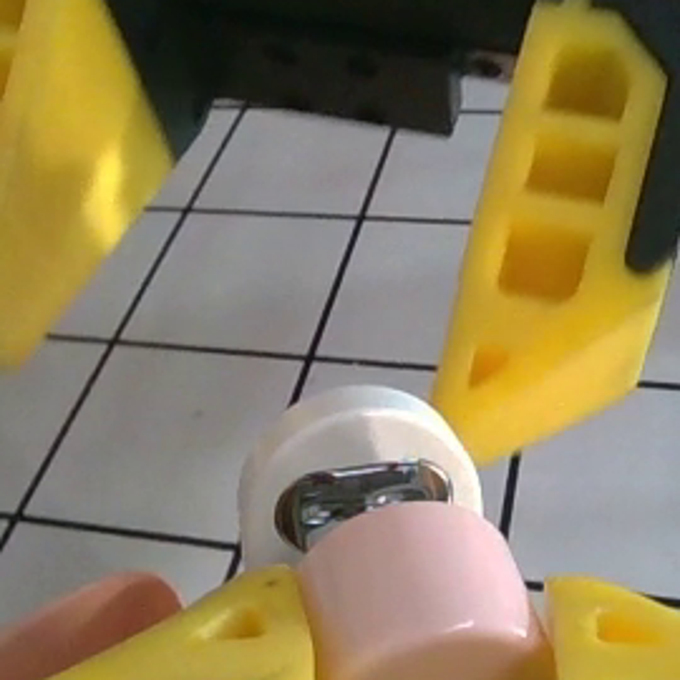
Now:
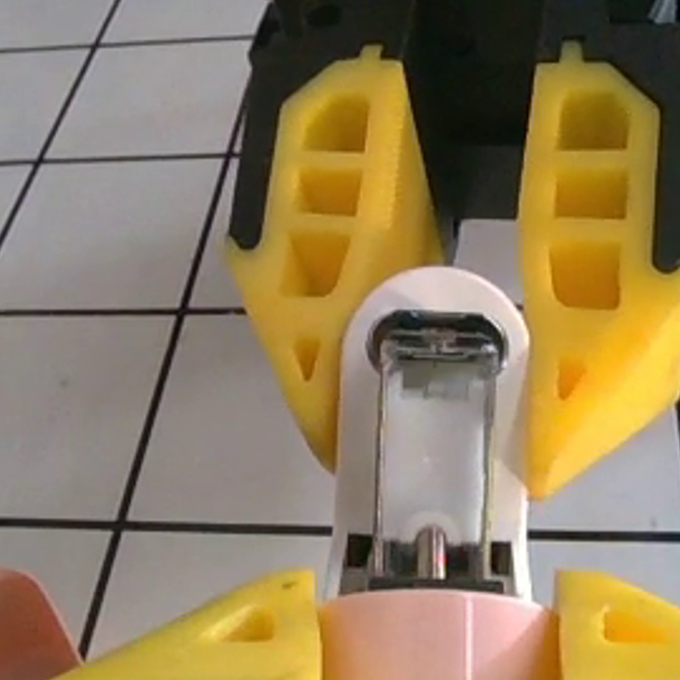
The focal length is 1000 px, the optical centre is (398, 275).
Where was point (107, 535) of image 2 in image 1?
[228, 554]
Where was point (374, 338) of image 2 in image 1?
moved
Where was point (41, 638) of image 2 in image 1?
hidden
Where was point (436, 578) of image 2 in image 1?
moved
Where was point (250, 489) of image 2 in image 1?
hidden
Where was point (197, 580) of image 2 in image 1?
hidden
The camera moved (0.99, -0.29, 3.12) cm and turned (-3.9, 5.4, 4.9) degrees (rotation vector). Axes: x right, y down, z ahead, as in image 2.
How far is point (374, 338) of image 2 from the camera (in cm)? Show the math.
Same point in image 1: it moved, so can't triangulate
Depth ≈ 13.2 cm
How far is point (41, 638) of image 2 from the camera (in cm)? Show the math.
Same point in image 1: hidden, so can't triangulate
Depth ≈ 31.0 cm
